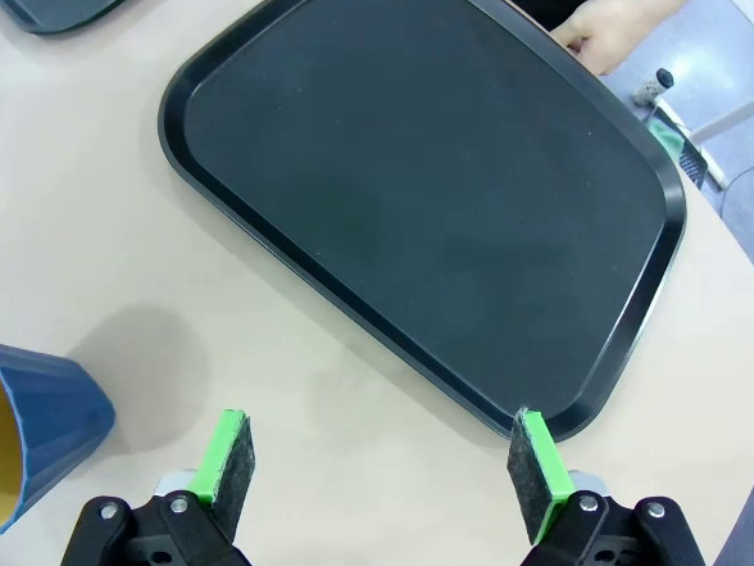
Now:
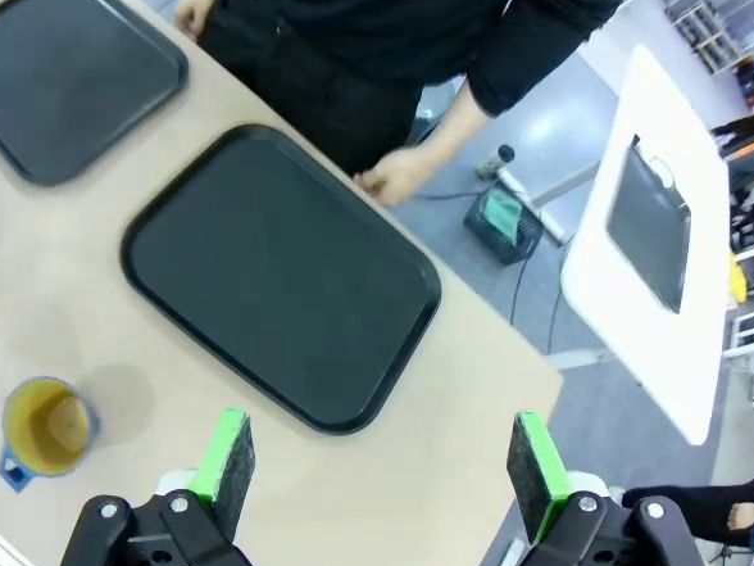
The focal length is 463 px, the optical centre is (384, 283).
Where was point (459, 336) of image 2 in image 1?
[705, 275]
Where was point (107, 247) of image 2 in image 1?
[143, 112]
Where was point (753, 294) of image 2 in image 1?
out of view
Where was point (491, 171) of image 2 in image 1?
[649, 98]
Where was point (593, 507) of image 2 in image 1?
on the gripper
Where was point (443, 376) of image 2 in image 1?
[686, 337]
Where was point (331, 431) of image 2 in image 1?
hidden
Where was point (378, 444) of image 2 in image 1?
[595, 450]
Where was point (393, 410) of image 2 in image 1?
[620, 391]
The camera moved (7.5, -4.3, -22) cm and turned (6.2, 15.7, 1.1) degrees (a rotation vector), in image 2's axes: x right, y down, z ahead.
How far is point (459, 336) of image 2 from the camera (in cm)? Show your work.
In image 1: (705, 275)
Lens distortion: too large to triangulate
Depth ≈ 60.8 cm
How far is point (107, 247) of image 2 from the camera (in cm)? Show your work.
In image 1: (143, 112)
Lens distortion: too large to triangulate
Depth ≈ 43.4 cm
